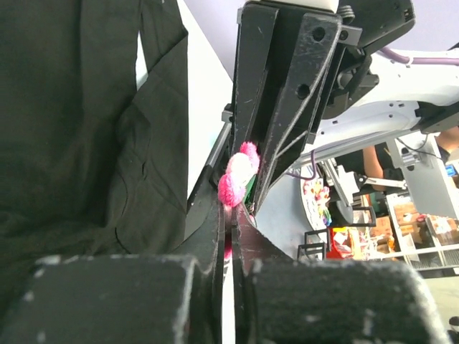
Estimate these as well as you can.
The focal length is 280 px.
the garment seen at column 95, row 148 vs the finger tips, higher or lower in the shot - Higher.
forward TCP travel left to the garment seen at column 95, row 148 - 0.138 m.
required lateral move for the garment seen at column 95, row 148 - Left.
